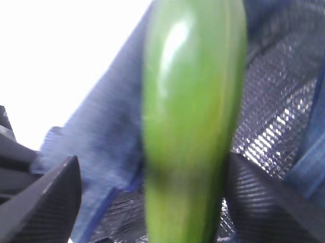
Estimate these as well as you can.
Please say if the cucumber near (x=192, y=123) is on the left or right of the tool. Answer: right
